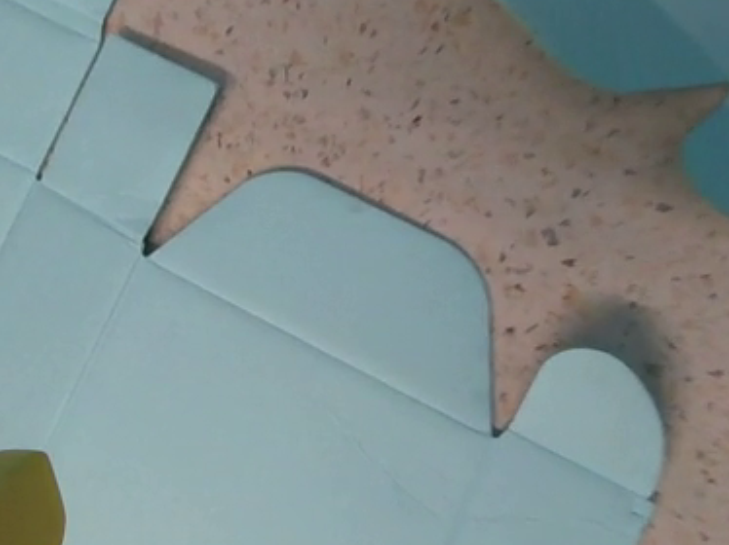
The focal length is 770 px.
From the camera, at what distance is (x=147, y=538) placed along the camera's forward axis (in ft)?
0.686

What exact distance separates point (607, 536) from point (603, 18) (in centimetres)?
12.7

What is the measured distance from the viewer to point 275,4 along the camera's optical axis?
0.655ft

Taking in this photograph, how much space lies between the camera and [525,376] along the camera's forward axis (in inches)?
7.41

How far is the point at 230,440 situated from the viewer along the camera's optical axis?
204 millimetres

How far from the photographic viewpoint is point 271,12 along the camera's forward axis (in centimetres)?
20.0

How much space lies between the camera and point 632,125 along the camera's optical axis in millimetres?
182

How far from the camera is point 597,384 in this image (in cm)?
18.4

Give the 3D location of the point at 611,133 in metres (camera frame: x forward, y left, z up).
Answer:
(0.183, -0.061, 0.034)

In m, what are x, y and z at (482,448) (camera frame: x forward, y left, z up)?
(0.191, -0.029, -0.043)

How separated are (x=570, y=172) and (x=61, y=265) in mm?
137

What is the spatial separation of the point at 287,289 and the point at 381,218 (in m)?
0.030

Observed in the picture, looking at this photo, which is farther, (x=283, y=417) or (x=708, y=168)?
(x=283, y=417)

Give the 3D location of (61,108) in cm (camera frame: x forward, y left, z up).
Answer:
(21.3, 8.3, 4.5)

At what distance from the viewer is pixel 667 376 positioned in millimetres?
181

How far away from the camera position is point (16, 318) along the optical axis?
8.51 inches

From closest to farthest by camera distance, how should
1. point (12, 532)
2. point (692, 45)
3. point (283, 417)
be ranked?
point (12, 532) < point (692, 45) < point (283, 417)

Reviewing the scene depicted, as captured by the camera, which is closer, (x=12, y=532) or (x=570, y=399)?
(x=12, y=532)

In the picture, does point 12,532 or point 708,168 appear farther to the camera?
point 708,168

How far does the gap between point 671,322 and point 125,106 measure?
0.153 metres

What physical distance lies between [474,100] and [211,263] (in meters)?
0.081

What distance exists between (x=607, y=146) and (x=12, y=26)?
166 millimetres

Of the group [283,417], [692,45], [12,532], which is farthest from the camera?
[283,417]
